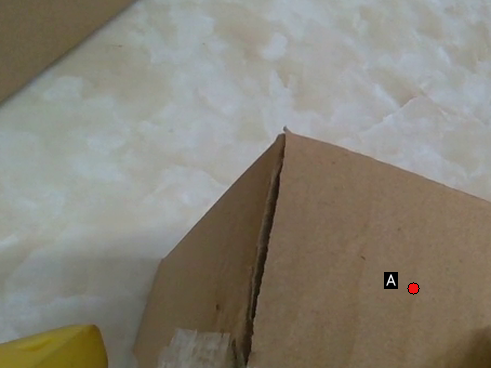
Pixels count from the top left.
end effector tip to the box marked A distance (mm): 28
